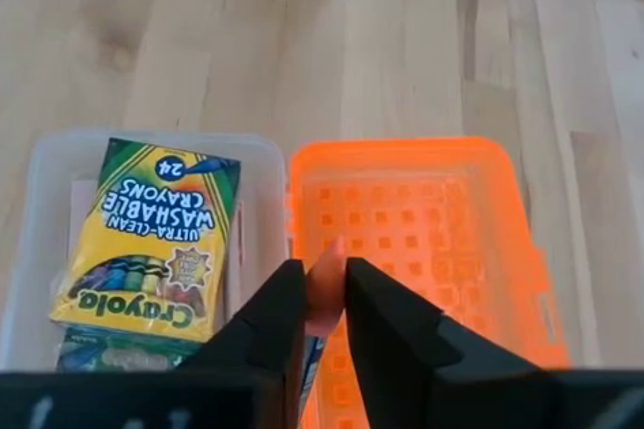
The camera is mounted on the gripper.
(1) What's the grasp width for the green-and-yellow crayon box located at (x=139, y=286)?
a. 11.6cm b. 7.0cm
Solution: b. 7.0cm
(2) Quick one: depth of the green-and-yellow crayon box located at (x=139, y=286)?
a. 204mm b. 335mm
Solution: a. 204mm
